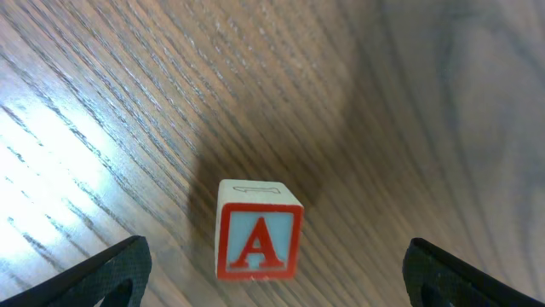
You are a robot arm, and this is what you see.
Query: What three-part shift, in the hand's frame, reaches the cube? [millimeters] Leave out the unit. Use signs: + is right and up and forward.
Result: -4, 12, 8
